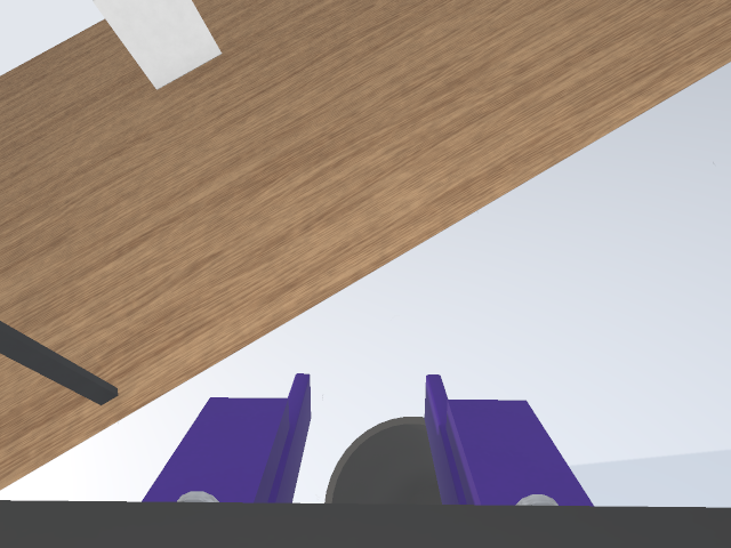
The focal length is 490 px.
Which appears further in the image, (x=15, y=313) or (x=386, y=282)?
(x=15, y=313)

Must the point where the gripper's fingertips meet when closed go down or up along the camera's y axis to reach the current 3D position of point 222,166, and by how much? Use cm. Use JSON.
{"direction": "up", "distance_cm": 50.1}

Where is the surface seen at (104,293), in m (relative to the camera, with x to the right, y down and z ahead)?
(-1.009, 0.077, 1.912)

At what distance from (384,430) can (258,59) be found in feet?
9.180

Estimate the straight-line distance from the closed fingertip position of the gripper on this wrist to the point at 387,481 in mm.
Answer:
146

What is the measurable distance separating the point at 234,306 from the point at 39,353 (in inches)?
22.09

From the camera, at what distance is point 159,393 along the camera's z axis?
1553mm

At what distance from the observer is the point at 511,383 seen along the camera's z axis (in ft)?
0.957

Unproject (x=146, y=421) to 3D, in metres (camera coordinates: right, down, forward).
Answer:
(-0.157, 0.106, 0.354)

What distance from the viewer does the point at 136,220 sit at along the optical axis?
6.989 feet

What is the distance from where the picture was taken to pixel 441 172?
1743mm

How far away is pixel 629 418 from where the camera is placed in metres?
0.262

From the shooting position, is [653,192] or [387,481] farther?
[653,192]

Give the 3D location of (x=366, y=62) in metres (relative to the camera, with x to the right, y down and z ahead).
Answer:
(0.003, -0.992, 2.315)

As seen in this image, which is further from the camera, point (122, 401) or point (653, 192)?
point (122, 401)

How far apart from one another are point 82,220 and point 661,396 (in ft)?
8.147

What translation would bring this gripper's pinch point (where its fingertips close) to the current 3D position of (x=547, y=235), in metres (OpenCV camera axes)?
(0.126, -0.053, 0.236)

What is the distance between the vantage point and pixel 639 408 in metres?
0.263

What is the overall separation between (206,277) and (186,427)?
5.000 ft

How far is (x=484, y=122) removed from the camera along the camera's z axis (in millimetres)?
1826

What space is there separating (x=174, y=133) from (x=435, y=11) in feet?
4.639

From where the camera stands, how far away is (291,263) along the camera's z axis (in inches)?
67.21

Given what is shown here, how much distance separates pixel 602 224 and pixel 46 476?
428 mm

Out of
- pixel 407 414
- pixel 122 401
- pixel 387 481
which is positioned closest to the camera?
pixel 387 481

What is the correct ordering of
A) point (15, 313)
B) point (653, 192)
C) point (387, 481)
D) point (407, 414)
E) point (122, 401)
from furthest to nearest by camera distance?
point (15, 313), point (122, 401), point (653, 192), point (407, 414), point (387, 481)

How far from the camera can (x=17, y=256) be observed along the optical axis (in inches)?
88.56

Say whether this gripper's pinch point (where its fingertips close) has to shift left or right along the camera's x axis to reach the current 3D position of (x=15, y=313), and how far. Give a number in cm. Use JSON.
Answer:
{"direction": "left", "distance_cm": 142.3}
